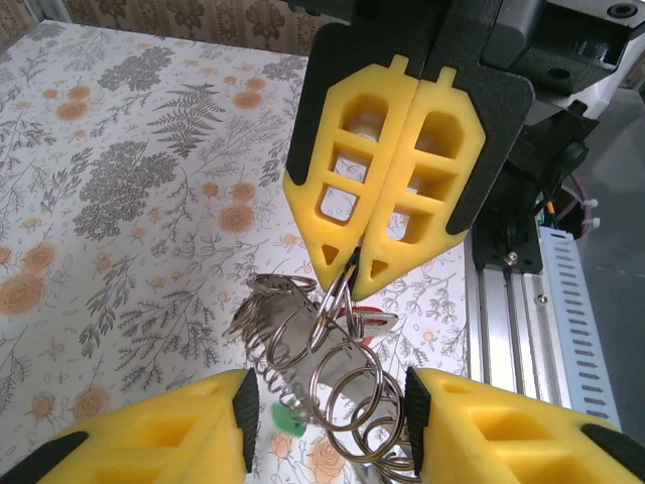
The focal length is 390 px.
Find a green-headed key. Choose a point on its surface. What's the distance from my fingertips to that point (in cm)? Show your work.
Where the fingertips would meet: at (333, 386), depth ≈ 9.4 cm
Green-headed key: at (288, 424), depth ≈ 32.0 cm
Forward = object depth - fingertip depth = 32.0 - 9.4 = 22.6 cm
Right of the fingertips ≈ -3.2 cm
Down from the fingertips ≈ 11.4 cm
Distance = sqrt(forward^2 + right^2 + down^2) = sqrt(22.6^2 + (-3.2)^2 + 11.4^2) = 25.5 cm
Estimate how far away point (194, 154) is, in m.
0.49
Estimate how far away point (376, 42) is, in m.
0.09
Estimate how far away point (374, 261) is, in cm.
11.2
